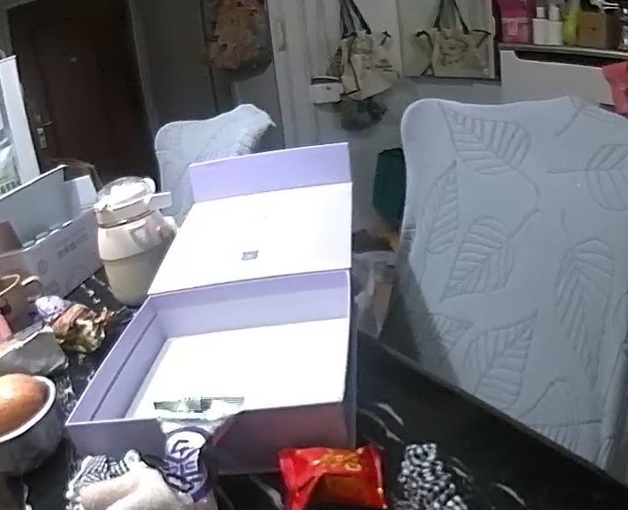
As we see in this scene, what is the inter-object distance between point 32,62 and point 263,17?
2183 millimetres

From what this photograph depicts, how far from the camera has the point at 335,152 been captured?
0.728 metres

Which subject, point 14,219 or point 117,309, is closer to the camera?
point 117,309

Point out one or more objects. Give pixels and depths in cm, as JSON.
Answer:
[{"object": "red packet", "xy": [333, 476], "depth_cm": 31.8}, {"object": "open lilac box", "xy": [224, 367], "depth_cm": 51.0}, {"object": "checked scrunchie", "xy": [437, 493], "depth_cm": 29.3}, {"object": "beige plush", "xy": [137, 502], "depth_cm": 26.4}]

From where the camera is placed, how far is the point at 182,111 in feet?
12.010

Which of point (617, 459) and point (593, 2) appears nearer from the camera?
point (617, 459)

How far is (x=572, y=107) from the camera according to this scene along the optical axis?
0.635 m

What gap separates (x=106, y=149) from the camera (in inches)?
150.59

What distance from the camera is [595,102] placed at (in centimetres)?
145.1

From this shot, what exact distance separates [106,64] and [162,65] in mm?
450

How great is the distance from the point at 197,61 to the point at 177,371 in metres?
3.205

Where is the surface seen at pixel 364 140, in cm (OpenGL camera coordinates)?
(21.7, 53.0, -241.0)

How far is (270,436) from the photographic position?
356 millimetres

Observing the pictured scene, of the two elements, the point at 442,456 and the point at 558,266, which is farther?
the point at 558,266

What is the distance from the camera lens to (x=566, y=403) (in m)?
0.558

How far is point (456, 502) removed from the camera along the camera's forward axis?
28.7cm

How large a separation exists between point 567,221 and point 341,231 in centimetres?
26.8

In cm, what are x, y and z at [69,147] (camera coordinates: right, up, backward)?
(-181.5, 89.1, -367.7)
